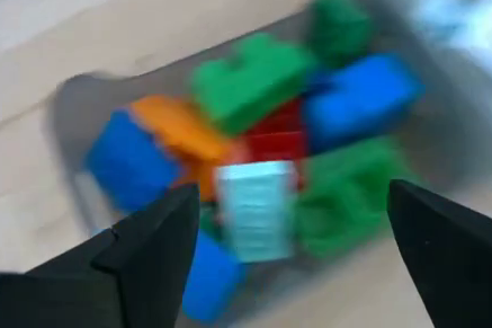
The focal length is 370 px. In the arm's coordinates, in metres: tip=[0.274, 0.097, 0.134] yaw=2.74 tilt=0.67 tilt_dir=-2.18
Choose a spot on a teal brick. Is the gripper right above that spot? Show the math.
Teal brick: at (257, 209)
Where the gripper would land: (252, 214)
Gap right in the image ≈ 0.002 m
Gap up in the image ≈ 0.002 m
Image right, in the arm's axes = (cos(yaw), sin(yaw)) = (cos(2.74), sin(2.74)) = (-0.920, 0.391)
Image up, in the arm's axes = (-sin(yaw), cos(yaw)) = (-0.391, -0.920)
Move = gap right * image right + gap up * image up = 0.002 * (-0.920, 0.391) + 0.002 * (-0.391, -0.920) = (-0.003, -0.001) m
New position = tip + move = (0.274, 0.097) + (-0.003, -0.001) = (0.271, 0.096) m
Length of the move = sqrt((-0.003)^2 + (-0.001)^2) = 0.003 m
Lined up (within 0.02 m)? 0.003 < 0.02, so yes
